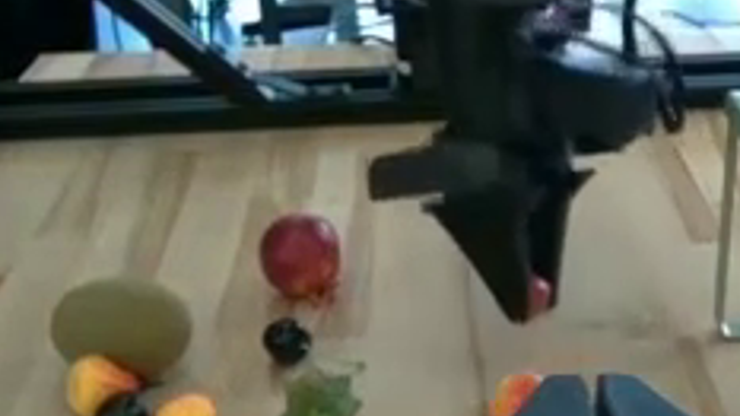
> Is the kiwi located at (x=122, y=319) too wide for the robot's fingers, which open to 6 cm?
no
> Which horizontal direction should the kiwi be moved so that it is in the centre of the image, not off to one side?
right
